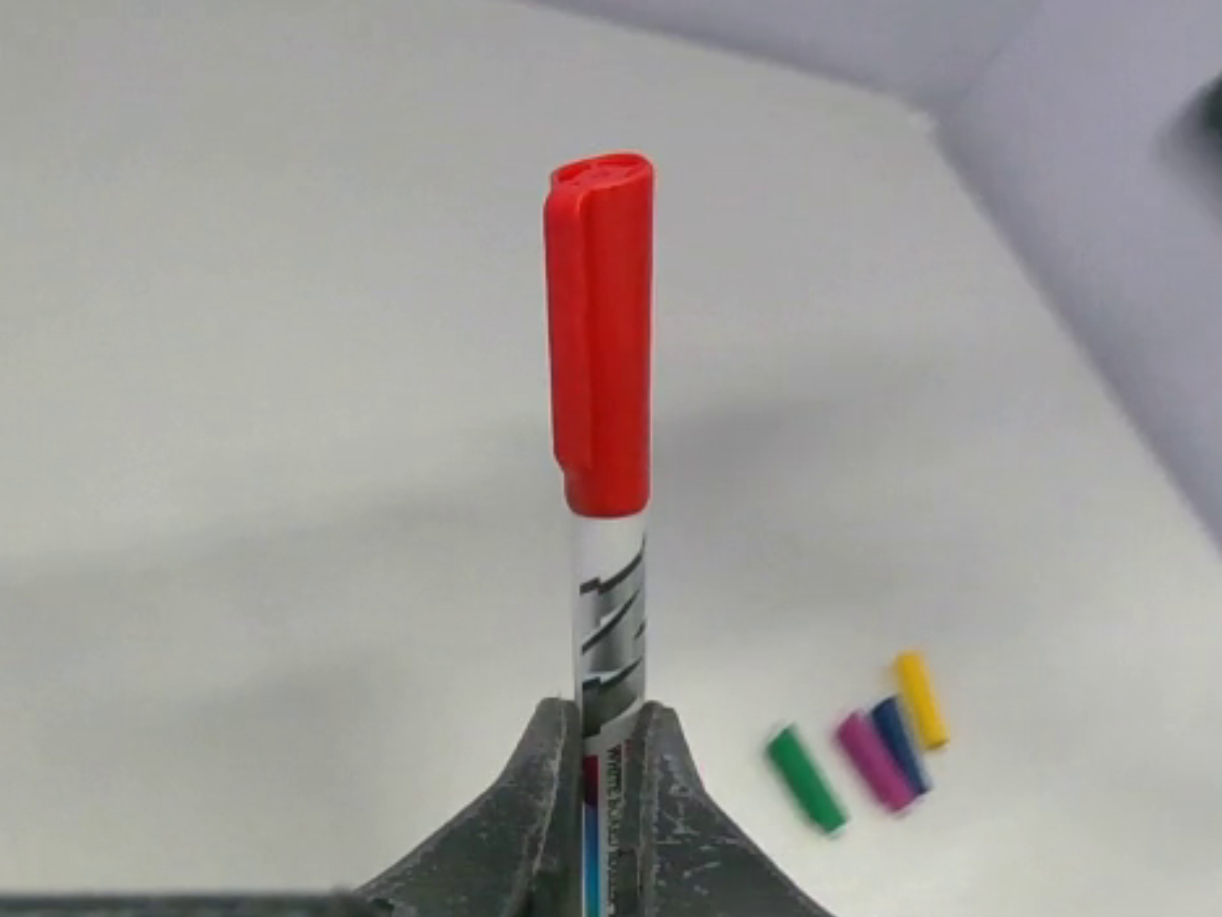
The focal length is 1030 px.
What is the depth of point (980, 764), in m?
0.44
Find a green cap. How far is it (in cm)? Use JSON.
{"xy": [800, 774], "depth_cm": 38.0}
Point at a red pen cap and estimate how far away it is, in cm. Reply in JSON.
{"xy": [596, 218], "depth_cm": 11.4}
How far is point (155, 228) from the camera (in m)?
0.37
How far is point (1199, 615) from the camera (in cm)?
61.0
